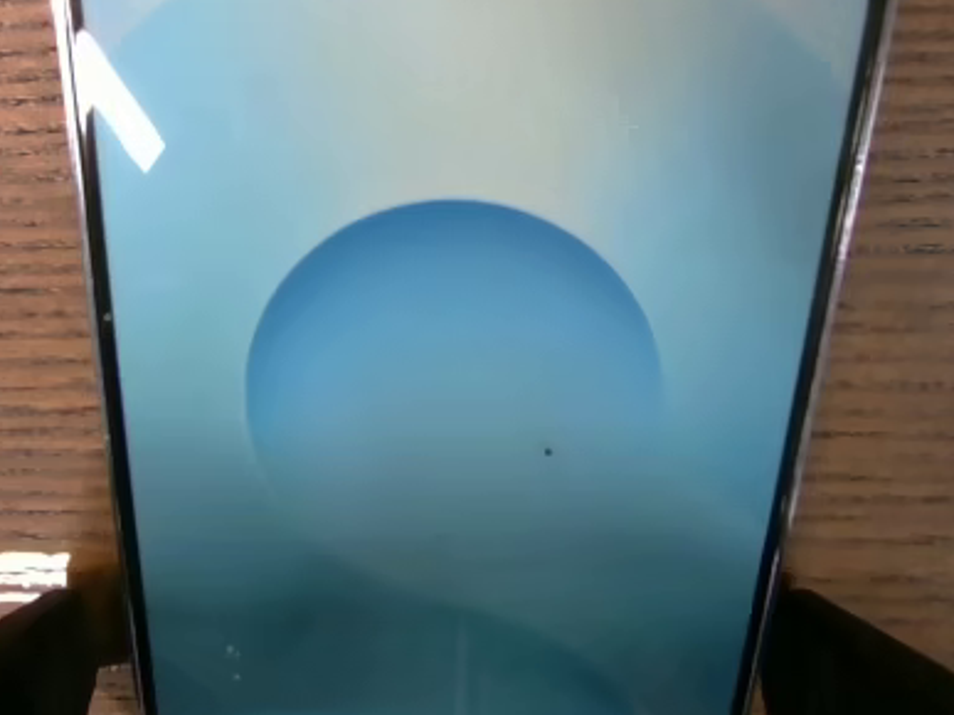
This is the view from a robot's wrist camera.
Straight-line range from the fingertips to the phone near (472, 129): 5.9 cm.
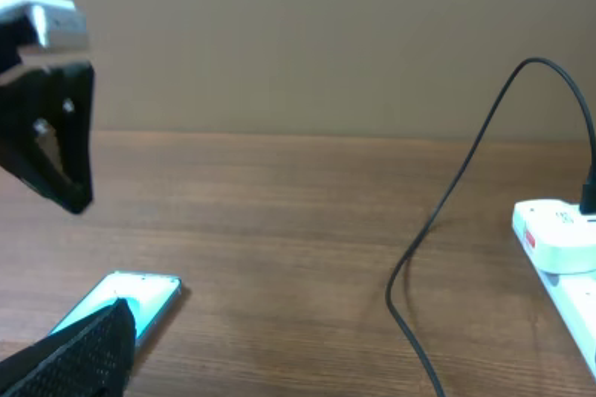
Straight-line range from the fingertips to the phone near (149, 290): 32.7 cm.
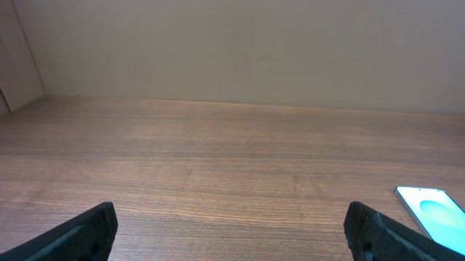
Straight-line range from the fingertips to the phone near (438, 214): 35.6 cm.
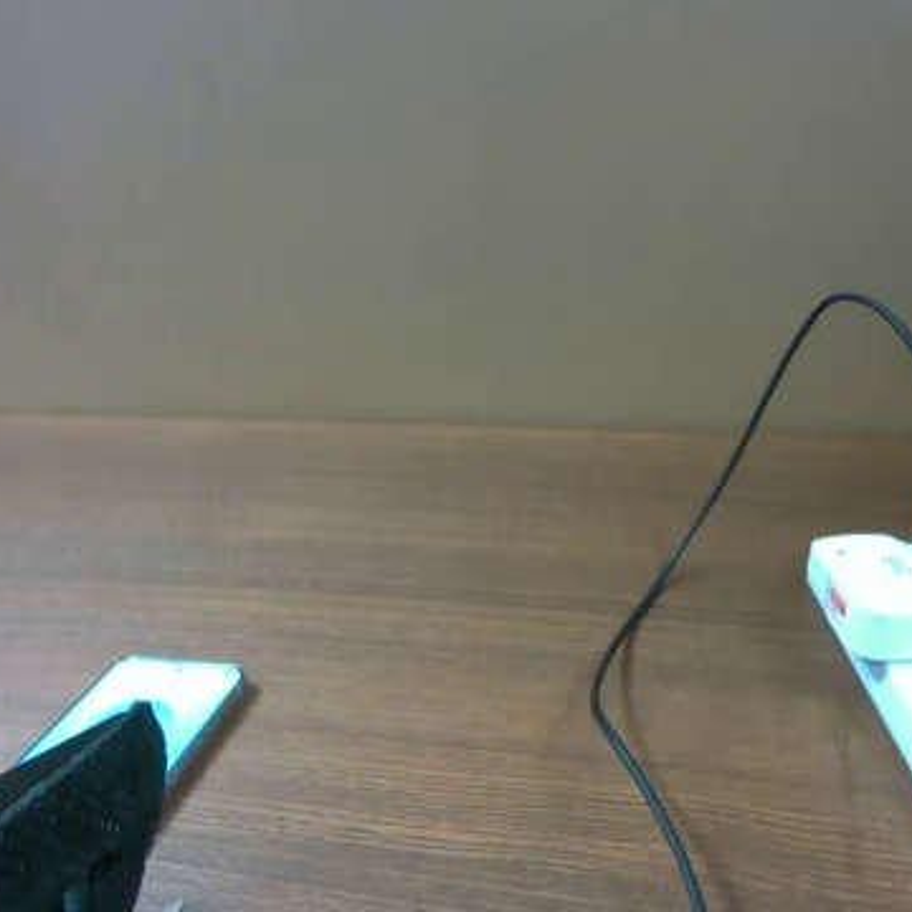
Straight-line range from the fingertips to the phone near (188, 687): 32.8 cm.
